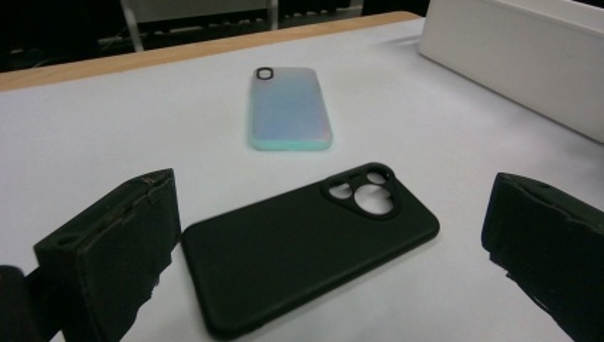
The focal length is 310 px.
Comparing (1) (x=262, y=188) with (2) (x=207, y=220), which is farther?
(1) (x=262, y=188)

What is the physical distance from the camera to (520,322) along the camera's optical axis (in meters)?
0.18

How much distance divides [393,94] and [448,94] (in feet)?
0.23

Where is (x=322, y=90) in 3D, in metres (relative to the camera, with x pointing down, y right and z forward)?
(-0.094, 0.024, 0.360)

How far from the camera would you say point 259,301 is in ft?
0.55

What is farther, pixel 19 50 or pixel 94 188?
pixel 19 50

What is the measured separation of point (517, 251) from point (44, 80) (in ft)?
1.58

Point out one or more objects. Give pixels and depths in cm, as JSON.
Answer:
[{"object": "white tray", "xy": [513, 57], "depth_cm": 35.3}]

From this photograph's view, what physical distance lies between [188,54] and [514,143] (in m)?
0.43

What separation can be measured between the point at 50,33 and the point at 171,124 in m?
1.67

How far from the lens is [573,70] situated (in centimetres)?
31.2

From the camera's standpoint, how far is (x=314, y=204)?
22.0cm

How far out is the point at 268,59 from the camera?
41.1 centimetres

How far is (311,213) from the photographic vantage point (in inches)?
8.42

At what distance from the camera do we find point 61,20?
1370 millimetres

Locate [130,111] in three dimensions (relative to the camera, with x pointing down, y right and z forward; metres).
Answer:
(-0.059, -0.170, 0.304)

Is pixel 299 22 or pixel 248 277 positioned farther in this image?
pixel 299 22

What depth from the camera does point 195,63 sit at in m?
0.39
